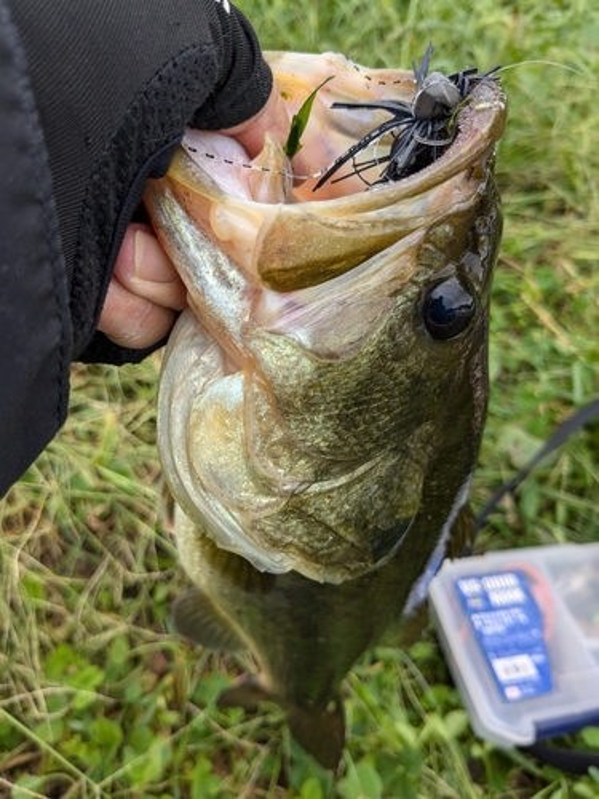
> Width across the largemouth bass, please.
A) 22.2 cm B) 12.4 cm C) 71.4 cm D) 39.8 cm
B)
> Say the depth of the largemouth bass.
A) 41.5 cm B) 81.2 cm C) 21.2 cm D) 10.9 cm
A)
